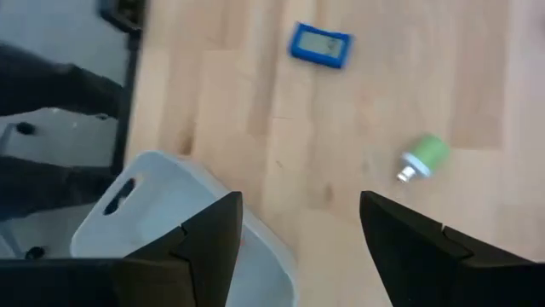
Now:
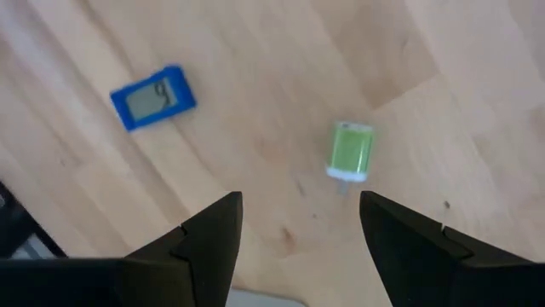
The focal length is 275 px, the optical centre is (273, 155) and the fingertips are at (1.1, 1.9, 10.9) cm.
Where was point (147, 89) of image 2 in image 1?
[322, 38]
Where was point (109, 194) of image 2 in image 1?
[220, 81]
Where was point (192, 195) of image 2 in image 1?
[284, 124]
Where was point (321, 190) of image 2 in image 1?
[378, 174]
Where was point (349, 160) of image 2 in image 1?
[425, 155]
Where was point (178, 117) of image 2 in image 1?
[321, 69]
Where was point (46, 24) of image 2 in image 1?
out of view
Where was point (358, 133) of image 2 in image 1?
[438, 139]
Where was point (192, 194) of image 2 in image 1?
[285, 123]
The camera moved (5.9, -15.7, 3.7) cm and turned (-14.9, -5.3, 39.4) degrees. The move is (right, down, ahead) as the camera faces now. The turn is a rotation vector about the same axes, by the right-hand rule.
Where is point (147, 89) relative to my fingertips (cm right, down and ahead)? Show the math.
Match in image 1: (322, 38)
Lens distortion: small
Without the rotation = (322, 38) rotated by (14.9, 5.3, -39.4) degrees = (229, -70)
Parallax in y = -70 - 89 = -159 px
Pixels from centre = -70 - 155 = -225 px
Depth = (focal length · move down - pixels from centre · move ahead) / parallax = (275 · (-15.7) - (-225) · 3.7) / (-159) = (-4317.5 - (-832.5)) / (-159) = -3485 / (-159) = 21.9 cm
Right of the camera = (x - centre x) · depth / focal length = (147 - 273) · 21.9 / 275 = -10.0 cm
Down from the camera = (y - centre y) · depth / focal length = (89 - 155) · 21.9 / 275 = -5.3 cm
From the fingertips = (right, down, depth) - fingertips = (-10.0, -5.3, 21.9) - (1.1, 1.9, 10.9) = (-11.1, -7.2, 11.0) cm
Between the fingers? no
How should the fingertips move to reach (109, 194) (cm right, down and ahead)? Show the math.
Match in image 1: (220, 81)
Lens distortion: small
Without the rotation = (220, 81) rotated by (14.9, 5.3, -39.4) degrees = (179, 53)
Parallax in y = 53 - 194 = -141 px
Pixels from centre = 53 - 155 = -102 px
Depth = (focal length · move down - pixels from centre · move ahead) / parallax = (275 · (-15.7) - (-102) · 3.7) / (-141) = (-4317.5 - (-377.4)) / (-141) = -3940.1 / (-141) = 27.9 cm
Right of the camera ≈ -16.8 cm
Down from the camera ≈ 4.0 cm
From the fingertips = (right, down, depth) - fingertips = (-16.8, 4.0, 27.9) - (1.1, 1.9, 10.9) = (-17.9, 2.1, 17.0) cm
Between the fingers? no
